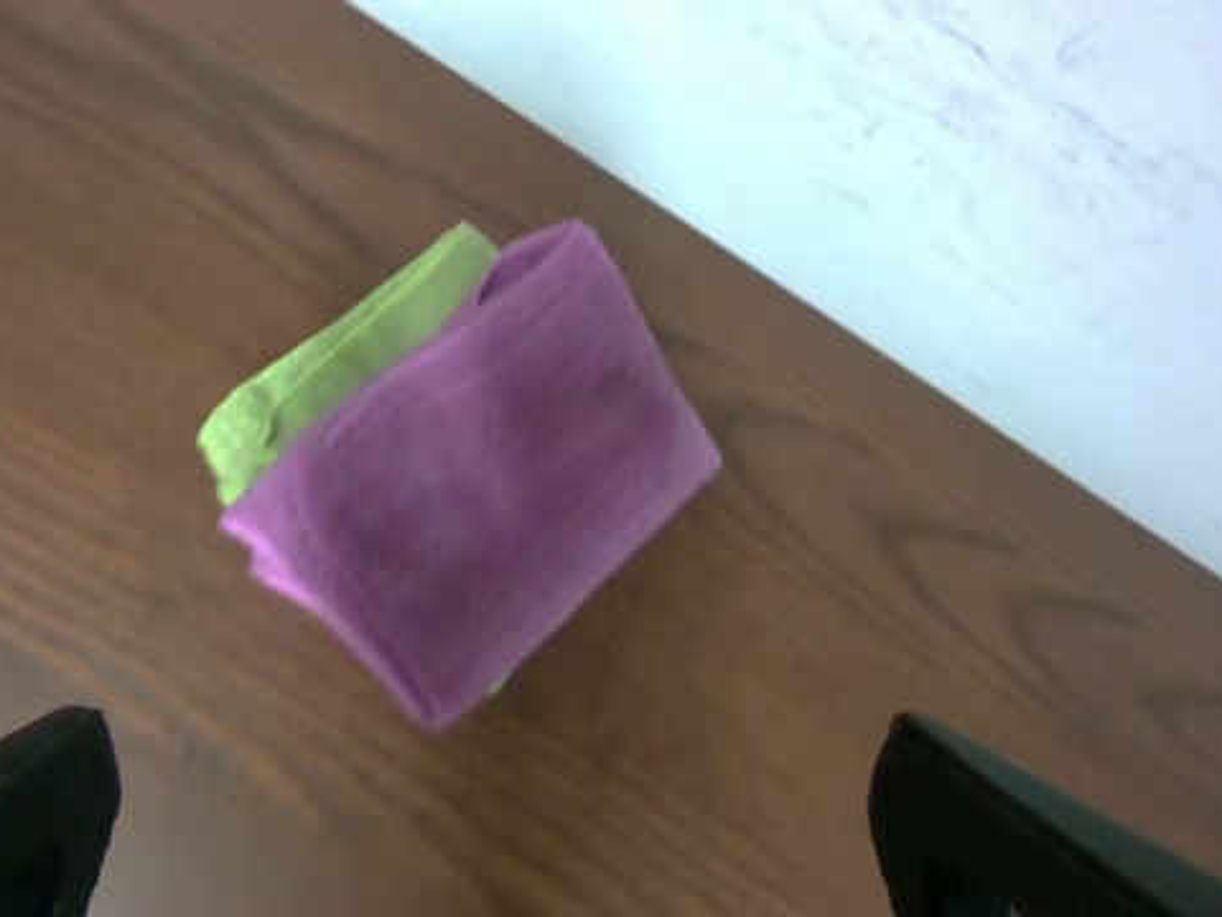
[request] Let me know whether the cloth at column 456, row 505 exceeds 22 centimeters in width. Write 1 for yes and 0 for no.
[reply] 0
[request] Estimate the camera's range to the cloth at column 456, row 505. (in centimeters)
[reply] 27.9 centimeters
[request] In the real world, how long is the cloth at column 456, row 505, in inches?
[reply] 6.2 inches
